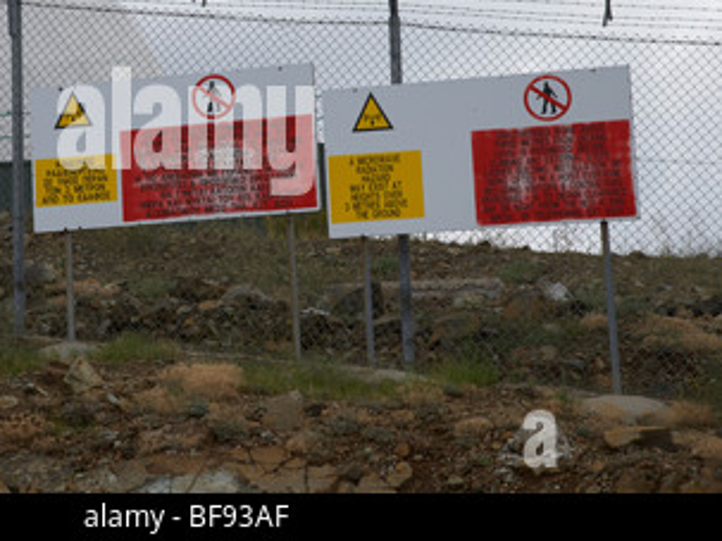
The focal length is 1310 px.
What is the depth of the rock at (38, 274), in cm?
1355.5
